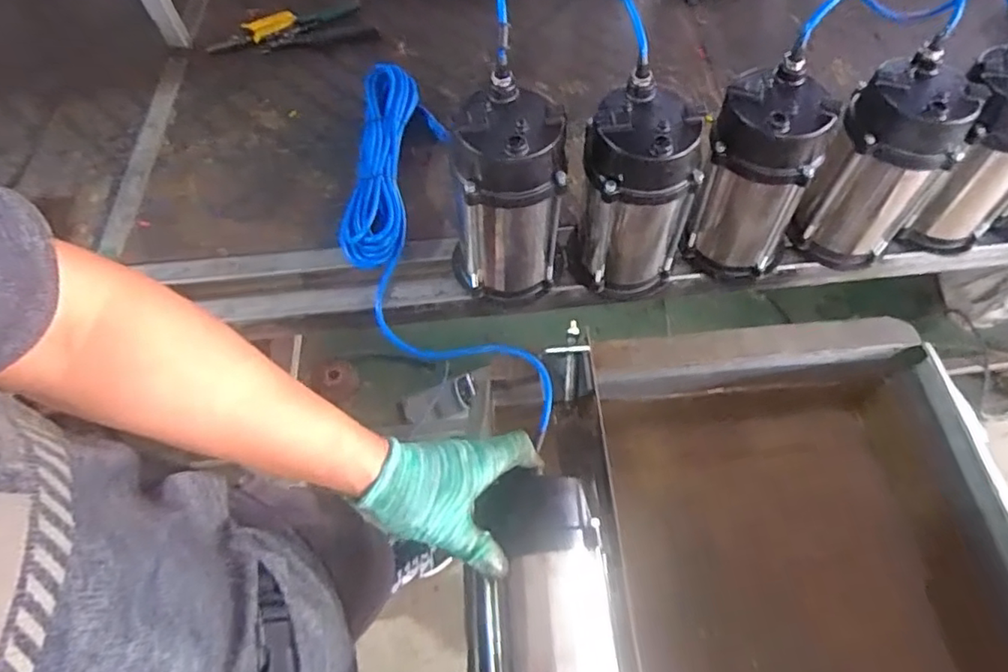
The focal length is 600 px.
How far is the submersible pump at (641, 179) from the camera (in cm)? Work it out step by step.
Edge pixels: (647, 64), (631, 295)
True size ≈ 27.2 cm
Size in pixels = √((647 - 631)² + (295 - 64)²) = 232 px
Distance from the camera = focal length × true size / size in pixels = 600 × 27.2 / 232 = 70.3 cm
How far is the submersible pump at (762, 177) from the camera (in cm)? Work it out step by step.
Edge pixels: (800, 50), (702, 272)
True size ≈ 29.2 cm
Size in pixels = √((800 - 702)² + (272 - 50)²) = 243 px
Distance from the camera = focal length × true size / size in pixels = 600 × 29.2 / 243 = 72.1 cm
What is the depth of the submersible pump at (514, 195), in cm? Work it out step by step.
Edge pixels: (500, 61), (500, 300)
True size ≈ 27.1 cm
Size in pixels = 300 - 61 = 239 px
Distance from the camera = focal length × true size / size in pixels = 600 × 27.1 / 239 = 68.0 cm
